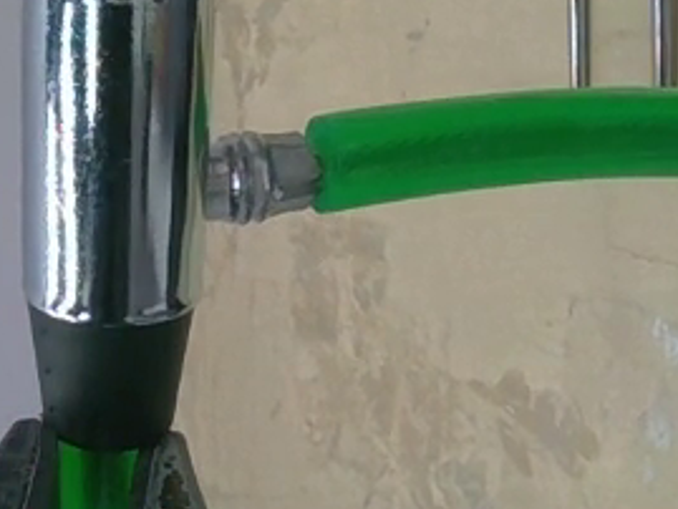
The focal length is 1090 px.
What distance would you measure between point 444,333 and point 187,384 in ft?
0.800

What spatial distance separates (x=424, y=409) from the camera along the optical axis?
1.831 feet

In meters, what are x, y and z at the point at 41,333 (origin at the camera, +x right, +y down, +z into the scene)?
(-0.034, 0.009, 0.121)

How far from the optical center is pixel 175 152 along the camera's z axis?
114mm

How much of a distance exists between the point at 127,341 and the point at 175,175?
20mm

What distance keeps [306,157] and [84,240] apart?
0.028 metres

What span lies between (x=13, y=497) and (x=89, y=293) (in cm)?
2.3

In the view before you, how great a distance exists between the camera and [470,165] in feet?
0.439

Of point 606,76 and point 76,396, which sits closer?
point 76,396

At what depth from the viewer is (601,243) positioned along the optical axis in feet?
1.559

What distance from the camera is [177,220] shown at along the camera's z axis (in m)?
0.117

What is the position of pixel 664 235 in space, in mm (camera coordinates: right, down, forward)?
(125, -7, 452)

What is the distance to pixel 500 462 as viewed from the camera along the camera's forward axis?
1.720 feet

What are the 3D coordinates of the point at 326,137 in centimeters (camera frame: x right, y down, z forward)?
(-0.2, -1.4, 12.9)

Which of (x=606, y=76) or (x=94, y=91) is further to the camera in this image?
(x=606, y=76)

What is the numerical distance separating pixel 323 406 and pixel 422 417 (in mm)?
77

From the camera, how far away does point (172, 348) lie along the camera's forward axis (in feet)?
0.409

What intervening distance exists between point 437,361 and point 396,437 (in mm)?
52

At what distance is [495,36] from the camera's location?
50.9 cm

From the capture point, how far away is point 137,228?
0.377 feet
